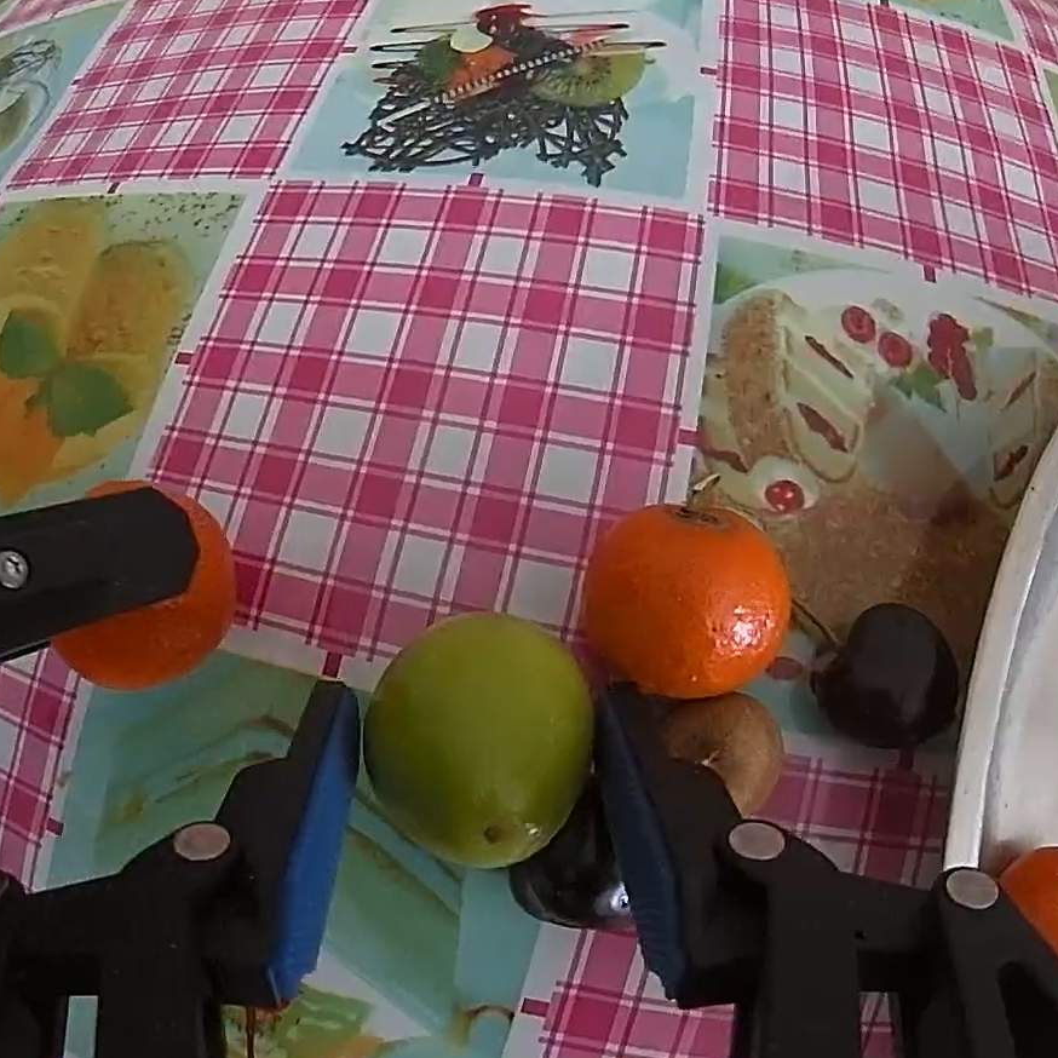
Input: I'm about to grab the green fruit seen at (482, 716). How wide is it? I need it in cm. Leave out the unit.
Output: 3.5
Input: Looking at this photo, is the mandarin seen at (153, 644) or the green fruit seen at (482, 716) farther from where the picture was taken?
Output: mandarin
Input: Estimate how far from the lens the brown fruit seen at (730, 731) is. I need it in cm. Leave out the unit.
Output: 11.8
